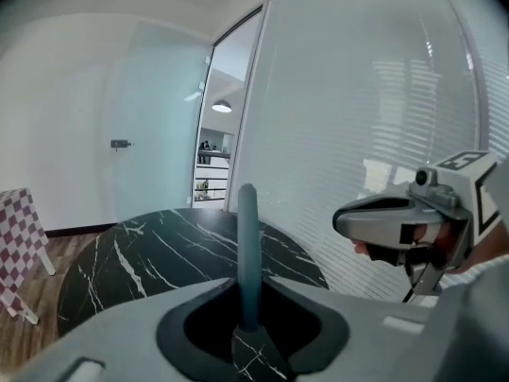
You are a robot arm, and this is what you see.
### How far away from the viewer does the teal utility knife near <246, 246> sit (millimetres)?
106 millimetres.

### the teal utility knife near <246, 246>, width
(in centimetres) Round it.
2 centimetres.

